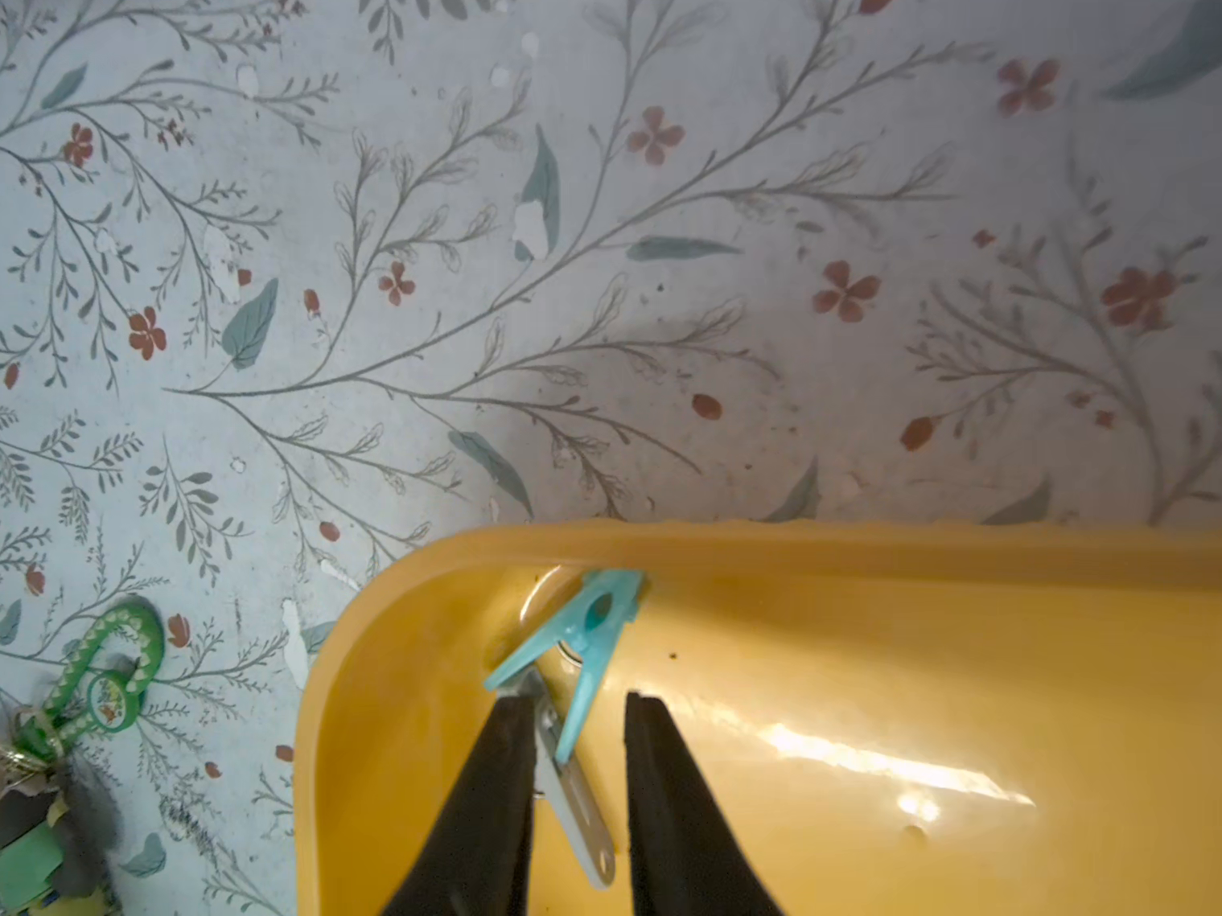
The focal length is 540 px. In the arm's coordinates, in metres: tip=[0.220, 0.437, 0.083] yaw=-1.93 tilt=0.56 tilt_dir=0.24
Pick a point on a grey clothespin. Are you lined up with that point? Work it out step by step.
Grey clothespin: pixel (576, 813)
Spot straight below the gripper: (649, 620)
Gap right in the picture ≈ -0.018 m
Gap up in the picture ≈ -0.047 m
Picture right, in the arm's axes = (cos(yaw), sin(yaw)) = (cos(-1.93), sin(-1.93)) = (-0.352, -0.936)
Picture up, in the arm's axes = (-sin(yaw), cos(yaw)) = (0.936, -0.352)
Move = gap right * picture right + gap up * picture up = -0.018 * (-0.352, -0.936) + (-0.047) * (0.936, -0.352) = (-0.038, 0.033) m
New position = tip + move = (0.220, 0.437) + (-0.038, 0.033) = (0.182, 0.470) m
Length of the move = sqrt((-0.038)^2 + 0.033^2) = 0.050 m
Lined up (within 0.02 m)? 0.050 >= 0.02, so no
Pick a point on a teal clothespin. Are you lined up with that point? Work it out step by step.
Teal clothespin: pixel (585, 626)
Spot straight below the gripper: (649, 620)
Gap right in the picture ≈ -0.014 m
Gap up in the picture ≈ 0.001 m
Picture right, in the arm's axes = (cos(yaw), sin(yaw)) = (cos(-1.93), sin(-1.93)) = (-0.352, -0.936)
Picture up, in the arm's axes = (-sin(yaw), cos(yaw)) = (0.936, -0.352)
Move = gap right * picture right + gap up * picture up = -0.014 * (-0.352, -0.936) + 0.001 * (0.936, -0.352) = (0.006, 0.013) m
New position = tip + move = (0.220, 0.437) + (0.006, 0.013) = (0.226, 0.450) m
Length of the move = sqrt(0.006^2 + 0.013^2) = 0.014 m
Lined up (within 0.02 m)? 0.014 < 0.02, so yes
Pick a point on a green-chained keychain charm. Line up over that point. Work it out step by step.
Green-chained keychain charm: pixel (104, 687)
Spot straight below the gripper: (649, 620)
Gap right in the picture ≈ -0.208 m
Gap up in the picture ≈ -0.045 m
Picture right, in the arm's axes = (cos(yaw), sin(yaw)) = (cos(-1.93), sin(-1.93)) = (-0.352, -0.936)
Picture up, in the arm's axes = (-sin(yaw), cos(yaw)) = (0.936, -0.352)
Move = gap right * picture right + gap up * picture up = -0.208 * (-0.352, -0.936) + (-0.045) * (0.936, -0.352) = (0.031, 0.211) m
New position = tip + move = (0.220, 0.437) + (0.031, 0.211) = (0.251, 0.648) m
Length of the move = sqrt(0.031^2 + 0.211^2) = 0.213 m
Lined up to begin with (within 0.02 m)? 0.213 >= 0.02, so no
